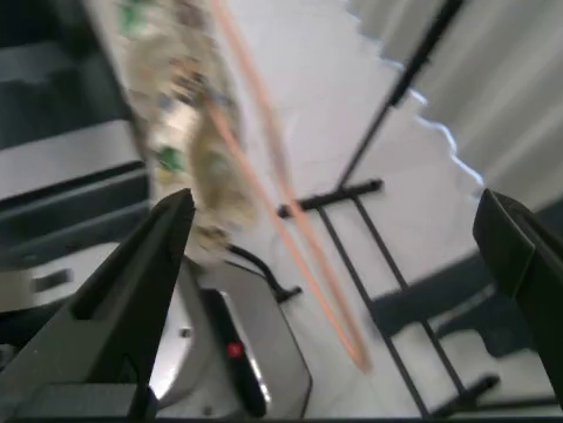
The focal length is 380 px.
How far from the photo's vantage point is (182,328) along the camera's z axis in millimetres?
306

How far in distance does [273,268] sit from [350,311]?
0.856ft

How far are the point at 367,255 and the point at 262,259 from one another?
34.8 centimetres

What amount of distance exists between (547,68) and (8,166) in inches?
55.33

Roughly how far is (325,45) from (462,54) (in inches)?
23.59

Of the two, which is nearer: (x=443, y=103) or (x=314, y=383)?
(x=314, y=383)

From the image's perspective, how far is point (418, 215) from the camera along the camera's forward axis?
1352 mm

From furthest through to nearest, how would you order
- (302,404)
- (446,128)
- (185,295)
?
(446,128) → (302,404) → (185,295)

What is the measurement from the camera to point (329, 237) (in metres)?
1.219

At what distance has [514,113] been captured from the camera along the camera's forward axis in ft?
4.189

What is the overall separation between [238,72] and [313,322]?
3.269 feet

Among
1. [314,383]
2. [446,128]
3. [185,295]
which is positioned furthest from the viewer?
[446,128]

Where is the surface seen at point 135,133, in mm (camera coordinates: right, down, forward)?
(-140, -75, 372)

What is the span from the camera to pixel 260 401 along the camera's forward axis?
726mm

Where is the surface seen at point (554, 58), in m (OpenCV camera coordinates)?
(0.851, -0.478, 1.111)

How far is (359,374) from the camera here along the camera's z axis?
3.405 ft

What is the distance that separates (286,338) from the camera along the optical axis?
0.789m

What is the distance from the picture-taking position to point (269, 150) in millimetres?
1347

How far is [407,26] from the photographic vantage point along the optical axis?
1.574 metres

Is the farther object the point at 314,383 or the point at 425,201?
the point at 425,201

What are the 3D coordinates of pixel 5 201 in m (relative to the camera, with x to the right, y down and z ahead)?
(-0.232, -0.008, 0.331)

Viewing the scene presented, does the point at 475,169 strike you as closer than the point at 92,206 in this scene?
No

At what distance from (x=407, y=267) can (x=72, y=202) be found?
1091 millimetres
